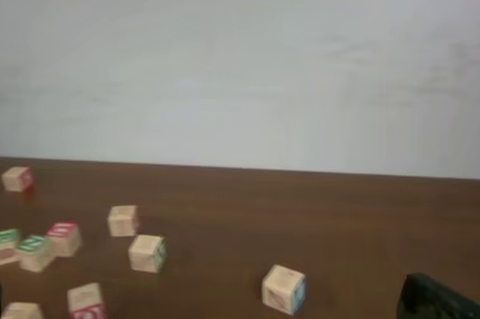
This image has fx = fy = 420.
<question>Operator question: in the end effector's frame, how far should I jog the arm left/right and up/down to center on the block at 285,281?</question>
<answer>Right: 8.3 cm, then down: 22.1 cm</answer>
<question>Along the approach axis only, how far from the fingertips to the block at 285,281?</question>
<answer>23.8 cm</answer>
